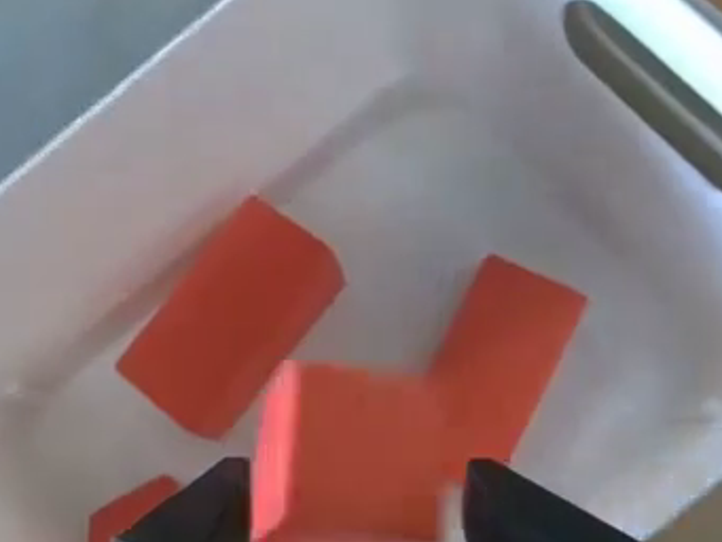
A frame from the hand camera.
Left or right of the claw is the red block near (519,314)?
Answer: right
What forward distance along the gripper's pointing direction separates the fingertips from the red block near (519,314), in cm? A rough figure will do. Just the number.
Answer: 8
